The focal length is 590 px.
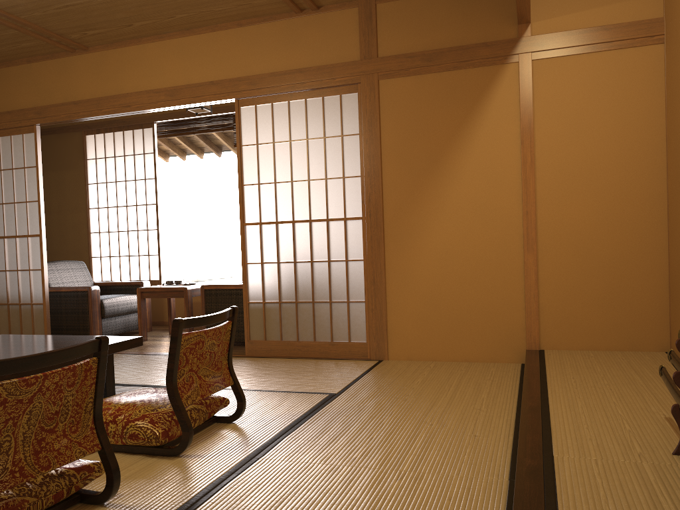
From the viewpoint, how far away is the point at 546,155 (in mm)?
3727

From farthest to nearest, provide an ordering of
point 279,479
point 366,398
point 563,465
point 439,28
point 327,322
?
point 327,322, point 439,28, point 366,398, point 279,479, point 563,465

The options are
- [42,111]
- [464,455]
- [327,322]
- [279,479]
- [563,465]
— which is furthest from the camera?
[327,322]

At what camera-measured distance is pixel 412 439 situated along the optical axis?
2.42m

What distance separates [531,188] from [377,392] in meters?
1.65

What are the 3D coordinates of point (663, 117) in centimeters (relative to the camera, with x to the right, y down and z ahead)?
(193, -89, 351)

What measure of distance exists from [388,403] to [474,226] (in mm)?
1462

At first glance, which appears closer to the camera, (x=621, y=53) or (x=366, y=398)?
(x=366, y=398)

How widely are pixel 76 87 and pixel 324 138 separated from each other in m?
2.22

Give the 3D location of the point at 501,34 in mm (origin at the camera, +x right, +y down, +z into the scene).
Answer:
(1034, -1494, 3781)

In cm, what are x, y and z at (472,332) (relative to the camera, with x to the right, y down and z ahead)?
(88, 44, 392)

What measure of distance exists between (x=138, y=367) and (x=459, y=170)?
2.62 meters

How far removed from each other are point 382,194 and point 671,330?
1.98 meters

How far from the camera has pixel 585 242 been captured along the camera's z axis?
3679 mm

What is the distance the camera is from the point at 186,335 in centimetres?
235

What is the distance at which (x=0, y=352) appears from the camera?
2.80m

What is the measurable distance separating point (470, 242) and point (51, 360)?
111 inches

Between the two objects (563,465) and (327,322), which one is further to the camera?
(327,322)

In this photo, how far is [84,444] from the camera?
1.81m

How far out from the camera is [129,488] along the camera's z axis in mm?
2013

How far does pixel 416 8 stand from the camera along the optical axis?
3948 millimetres

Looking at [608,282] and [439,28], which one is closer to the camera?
[608,282]

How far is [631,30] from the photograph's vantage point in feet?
11.6
